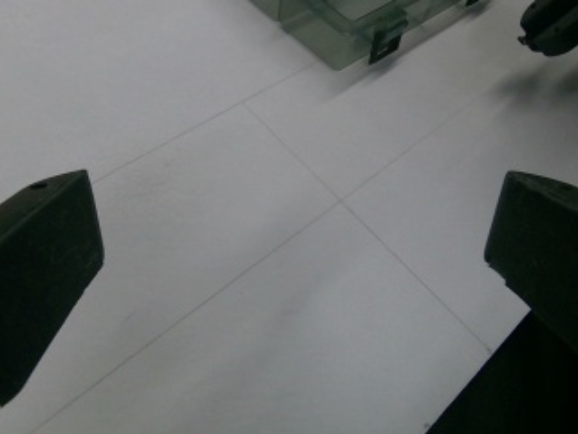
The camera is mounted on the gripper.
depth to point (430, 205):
9.2 inches
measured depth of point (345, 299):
7.9 inches
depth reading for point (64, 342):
6.8 inches
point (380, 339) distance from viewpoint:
7.6 inches
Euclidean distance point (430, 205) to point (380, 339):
3.4 inches
